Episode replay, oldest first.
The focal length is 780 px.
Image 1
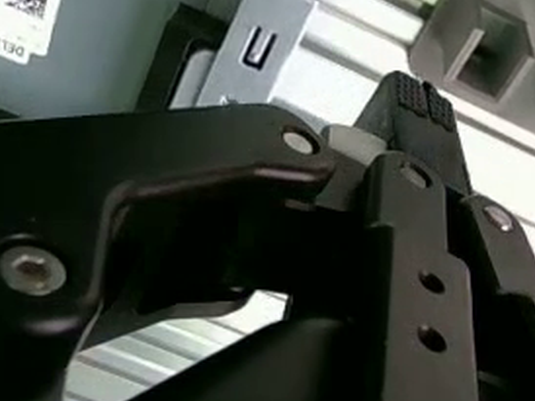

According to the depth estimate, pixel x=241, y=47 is 0.193 m from the camera.
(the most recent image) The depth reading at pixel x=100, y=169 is 0.092 m.
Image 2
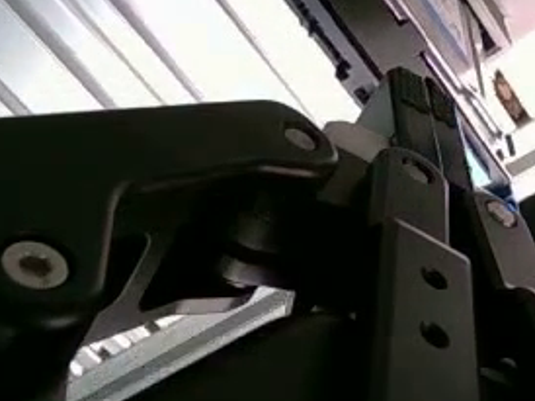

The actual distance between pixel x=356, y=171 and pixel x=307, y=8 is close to 0.073 m.
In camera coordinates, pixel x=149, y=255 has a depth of 0.101 m.
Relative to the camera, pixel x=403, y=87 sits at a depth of 0.157 m.
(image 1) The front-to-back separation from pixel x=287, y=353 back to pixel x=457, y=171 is 0.053 m.
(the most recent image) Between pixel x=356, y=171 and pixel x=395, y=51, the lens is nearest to pixel x=356, y=171.
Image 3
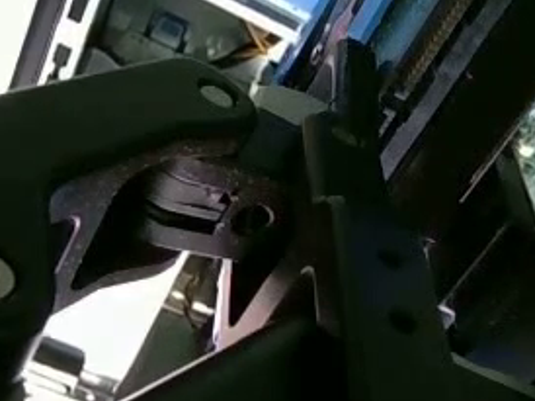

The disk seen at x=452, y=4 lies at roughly 0.127 m from the camera.
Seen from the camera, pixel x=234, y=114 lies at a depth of 0.112 m.
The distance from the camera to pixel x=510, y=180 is 0.132 m.
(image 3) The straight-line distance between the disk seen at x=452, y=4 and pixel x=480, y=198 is 0.034 m.
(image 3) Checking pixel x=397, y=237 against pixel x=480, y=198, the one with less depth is pixel x=397, y=237.
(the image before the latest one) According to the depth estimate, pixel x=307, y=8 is 0.184 m from the camera.
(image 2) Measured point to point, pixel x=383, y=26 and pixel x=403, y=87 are 0.032 m apart.
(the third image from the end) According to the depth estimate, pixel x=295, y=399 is 0.079 m from the camera.
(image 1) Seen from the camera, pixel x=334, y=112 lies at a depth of 0.396 m.
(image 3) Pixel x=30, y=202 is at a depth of 0.081 m.
